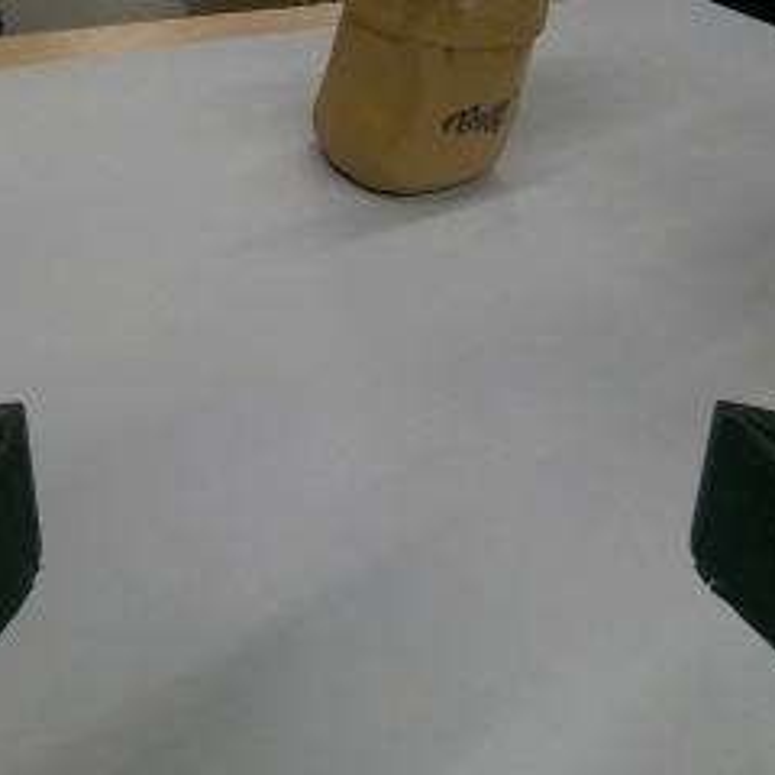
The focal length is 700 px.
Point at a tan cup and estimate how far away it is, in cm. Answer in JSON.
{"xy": [421, 98], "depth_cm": 25.9}
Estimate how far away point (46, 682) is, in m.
0.138
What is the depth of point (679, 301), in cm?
25.7
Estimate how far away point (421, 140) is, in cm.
26.8
